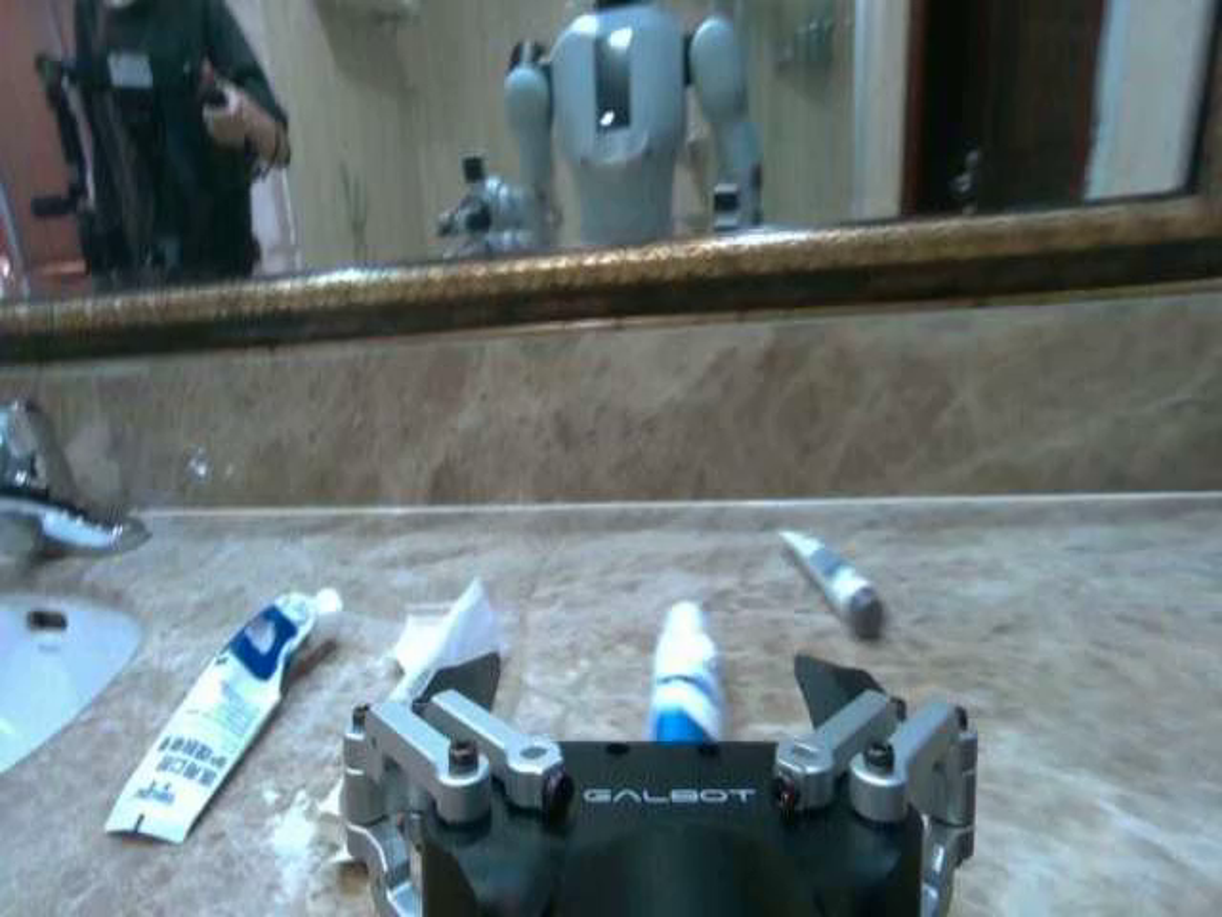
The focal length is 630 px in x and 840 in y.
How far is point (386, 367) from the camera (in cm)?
59.3
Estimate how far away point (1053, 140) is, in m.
1.08
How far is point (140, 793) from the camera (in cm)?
31.4
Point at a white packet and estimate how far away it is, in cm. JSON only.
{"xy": [235, 696], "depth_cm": 35.8}
